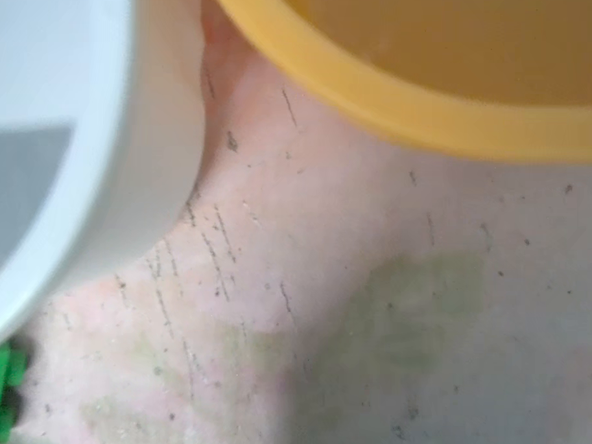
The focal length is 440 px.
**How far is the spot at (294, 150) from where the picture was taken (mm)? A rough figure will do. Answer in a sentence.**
By my estimate, the spot at (294, 150) is 120 mm from the camera.

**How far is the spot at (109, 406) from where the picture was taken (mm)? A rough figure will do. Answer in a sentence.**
By my estimate, the spot at (109, 406) is 126 mm from the camera.

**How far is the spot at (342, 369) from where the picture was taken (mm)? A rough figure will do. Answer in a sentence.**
By my estimate, the spot at (342, 369) is 118 mm from the camera.

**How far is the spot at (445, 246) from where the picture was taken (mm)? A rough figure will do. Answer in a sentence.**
By my estimate, the spot at (445, 246) is 115 mm from the camera.

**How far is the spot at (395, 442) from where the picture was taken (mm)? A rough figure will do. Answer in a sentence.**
By my estimate, the spot at (395, 442) is 115 mm from the camera.

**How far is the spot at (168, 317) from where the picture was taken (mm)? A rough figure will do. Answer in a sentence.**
By my estimate, the spot at (168, 317) is 124 mm from the camera.

